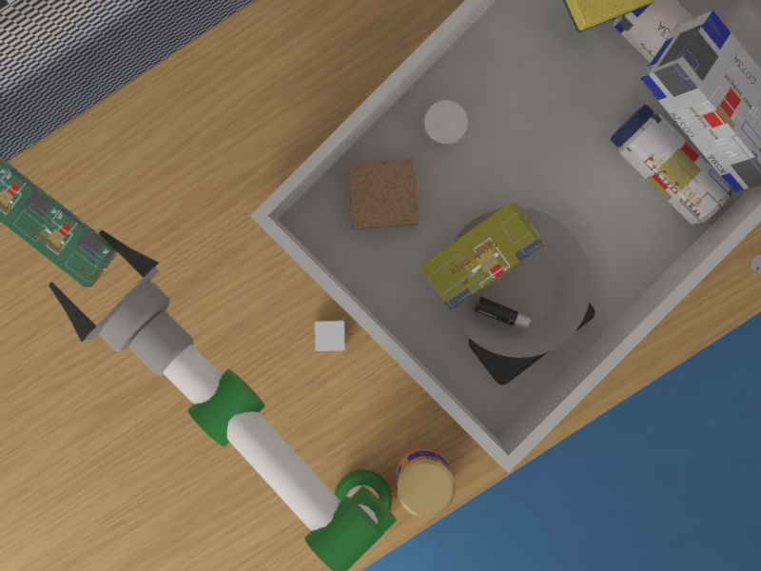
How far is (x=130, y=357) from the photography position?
1946 mm

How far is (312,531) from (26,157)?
64.1 centimetres

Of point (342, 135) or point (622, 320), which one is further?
point (622, 320)

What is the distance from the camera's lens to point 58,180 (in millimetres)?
1943

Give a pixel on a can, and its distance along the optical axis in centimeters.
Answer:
[425, 482], 182.5 centimeters

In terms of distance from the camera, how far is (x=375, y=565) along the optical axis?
2715mm

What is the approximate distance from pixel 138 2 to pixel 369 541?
78.4cm

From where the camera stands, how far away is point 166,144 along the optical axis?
76.46 inches

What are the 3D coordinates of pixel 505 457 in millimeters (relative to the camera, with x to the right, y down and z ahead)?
(137, 189, 1777)

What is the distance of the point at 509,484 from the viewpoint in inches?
106.79

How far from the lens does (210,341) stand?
1.945 meters

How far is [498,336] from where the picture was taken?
189.8 centimetres

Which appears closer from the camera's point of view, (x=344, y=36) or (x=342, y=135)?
(x=342, y=135)

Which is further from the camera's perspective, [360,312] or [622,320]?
[622,320]

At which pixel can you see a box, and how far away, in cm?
(382,194), 190.6 cm

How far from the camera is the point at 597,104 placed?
1938mm

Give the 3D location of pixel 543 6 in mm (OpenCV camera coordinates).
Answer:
(195, -334, 1937)

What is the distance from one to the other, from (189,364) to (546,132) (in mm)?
569

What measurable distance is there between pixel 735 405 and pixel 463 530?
501 millimetres
